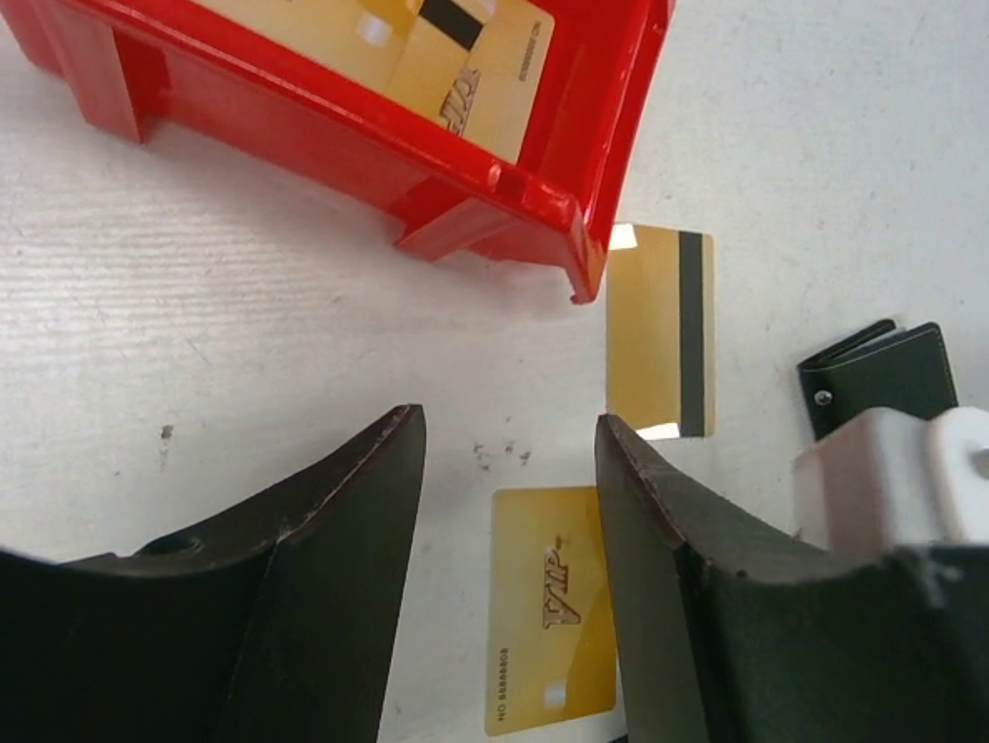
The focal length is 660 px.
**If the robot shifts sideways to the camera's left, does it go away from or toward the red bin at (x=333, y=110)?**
Toward.

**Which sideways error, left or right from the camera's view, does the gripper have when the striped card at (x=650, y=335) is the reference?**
Left.

